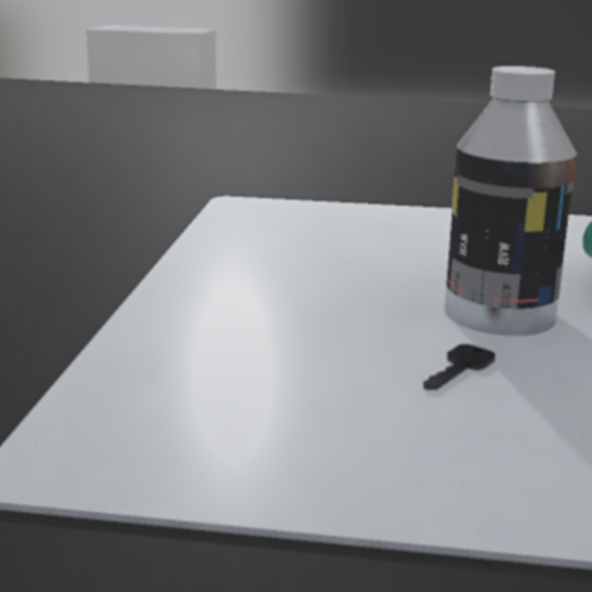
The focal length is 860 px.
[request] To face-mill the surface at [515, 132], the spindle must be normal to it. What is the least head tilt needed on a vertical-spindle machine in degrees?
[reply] 57
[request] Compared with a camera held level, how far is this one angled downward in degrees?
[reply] 22
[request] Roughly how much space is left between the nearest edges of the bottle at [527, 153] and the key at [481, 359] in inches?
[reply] 0.9
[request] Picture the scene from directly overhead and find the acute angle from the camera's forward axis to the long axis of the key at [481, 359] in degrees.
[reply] 39
